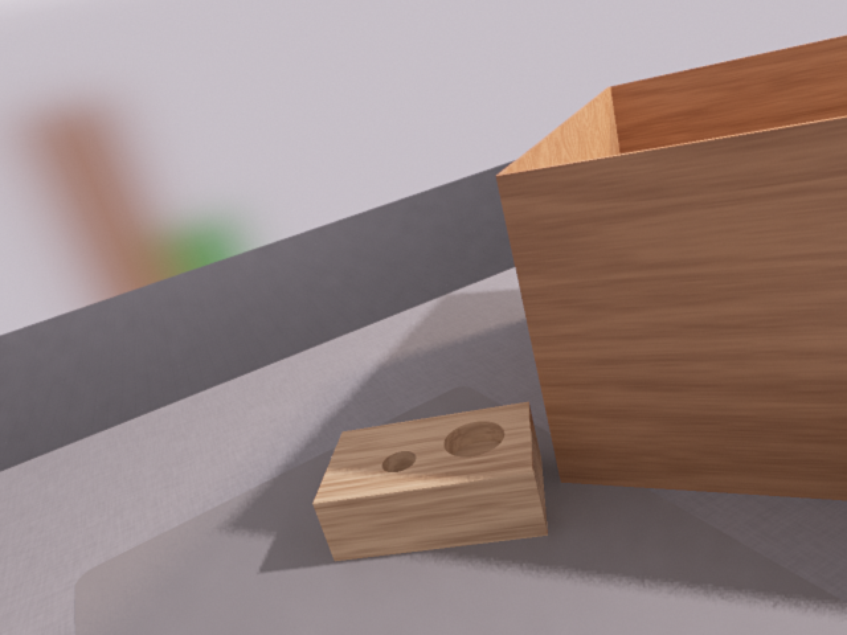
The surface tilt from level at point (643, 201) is 90 degrees.
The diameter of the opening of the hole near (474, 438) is 32 millimetres.
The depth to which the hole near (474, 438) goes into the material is 13 millimetres.
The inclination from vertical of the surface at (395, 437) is 90 degrees.
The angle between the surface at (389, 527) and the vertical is 0 degrees.
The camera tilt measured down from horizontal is 21 degrees.
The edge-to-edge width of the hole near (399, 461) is 18 millimetres.
